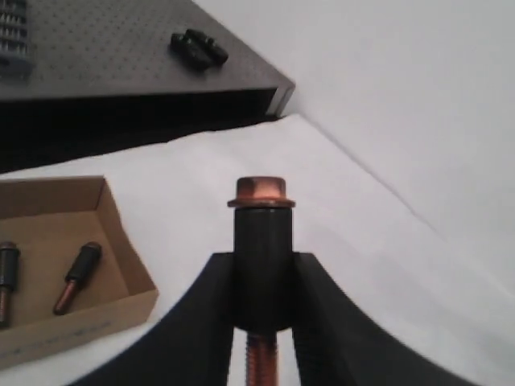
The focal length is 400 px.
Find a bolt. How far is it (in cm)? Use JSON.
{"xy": [81, 271], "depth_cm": 35.1}
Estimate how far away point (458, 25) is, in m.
0.624
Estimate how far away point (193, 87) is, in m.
0.635
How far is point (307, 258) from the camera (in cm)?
11.0
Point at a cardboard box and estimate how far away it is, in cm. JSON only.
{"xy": [51, 216], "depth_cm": 40.2}
